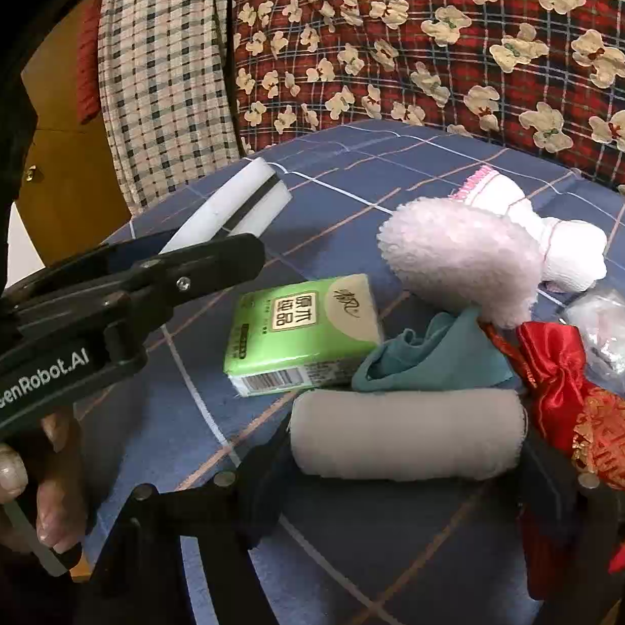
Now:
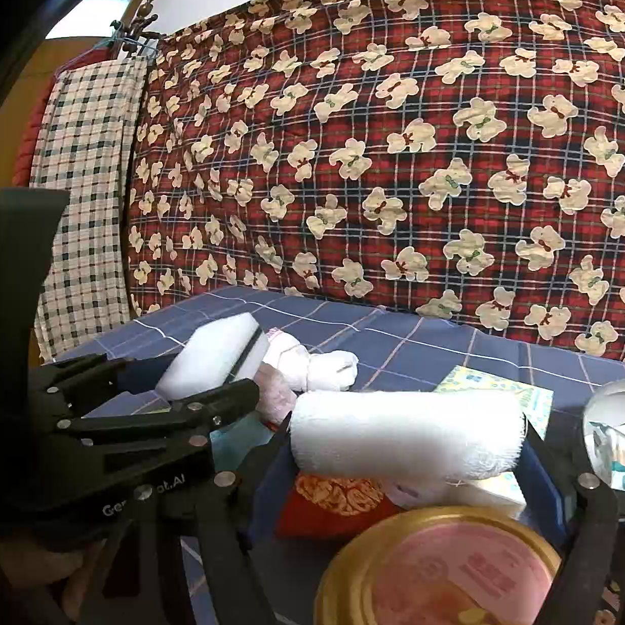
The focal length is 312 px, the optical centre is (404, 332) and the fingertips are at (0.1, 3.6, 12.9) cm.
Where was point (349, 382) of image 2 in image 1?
[601, 275]
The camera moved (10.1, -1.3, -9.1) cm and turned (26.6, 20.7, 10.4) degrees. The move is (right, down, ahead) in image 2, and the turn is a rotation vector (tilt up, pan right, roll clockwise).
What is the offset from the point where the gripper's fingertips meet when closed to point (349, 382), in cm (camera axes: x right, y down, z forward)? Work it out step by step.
Match in image 1: (601, 275)
Lens distortion: too large to triangulate
Depth ≈ 27.4 cm
Right of the camera = (x - centre x) · depth / focal length = (349 - 404) · 27.4 / 312 = -4.8 cm
Down from the camera = (y - centre y) · depth / focal length = (382 - 332) · 27.4 / 312 = 4.4 cm
From the fingertips = (right, down, depth) - fingertips = (-4.8, 4.4, 27.4) - (0.1, 3.6, 12.9) = (-4.9, 0.8, 14.5) cm
Between the fingers? no
